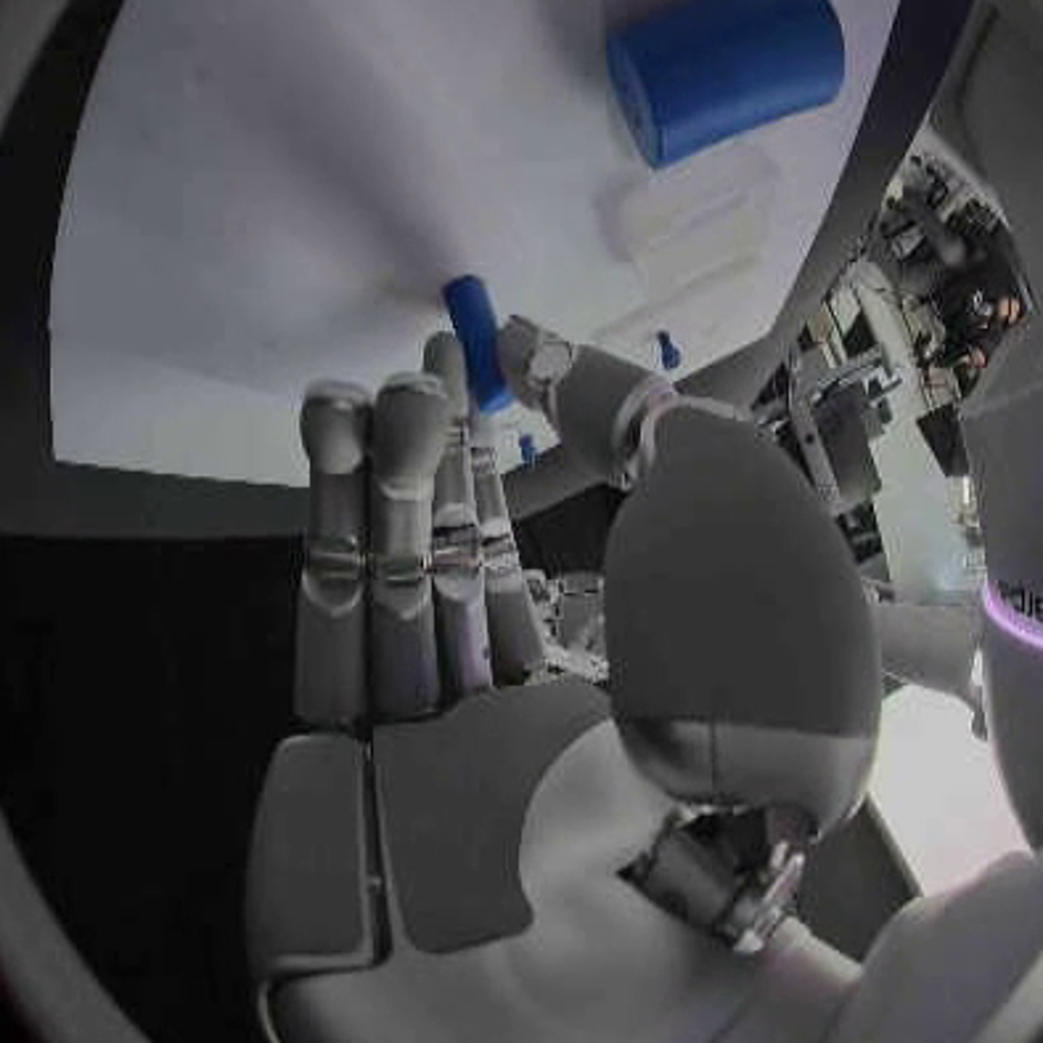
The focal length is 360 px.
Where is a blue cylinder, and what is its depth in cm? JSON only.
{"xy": [469, 303], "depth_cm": 12.1}
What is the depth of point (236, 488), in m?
0.196
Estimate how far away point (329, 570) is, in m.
0.075
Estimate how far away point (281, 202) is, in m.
0.071
